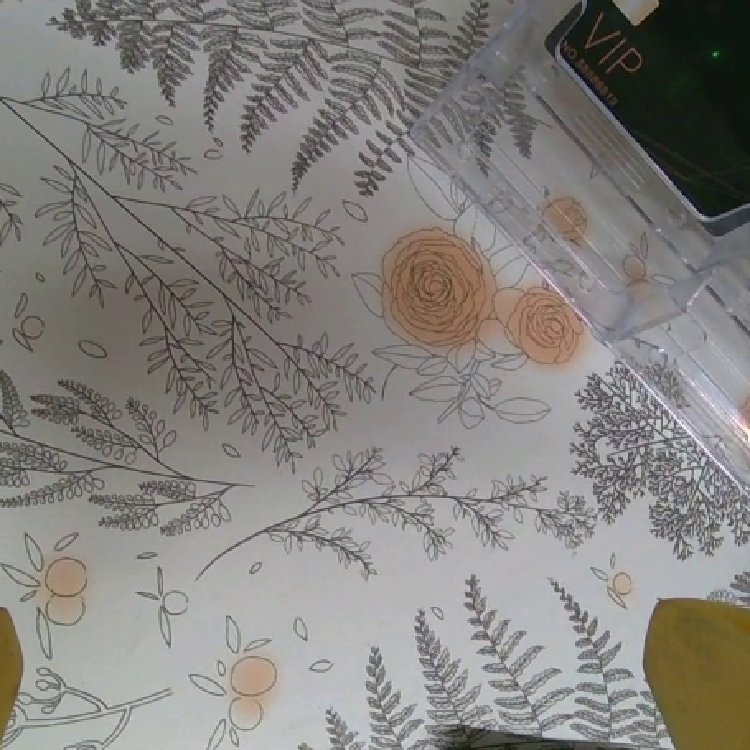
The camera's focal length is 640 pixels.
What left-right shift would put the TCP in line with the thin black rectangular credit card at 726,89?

right 4.4 in

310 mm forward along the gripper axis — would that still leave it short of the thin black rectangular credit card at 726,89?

no

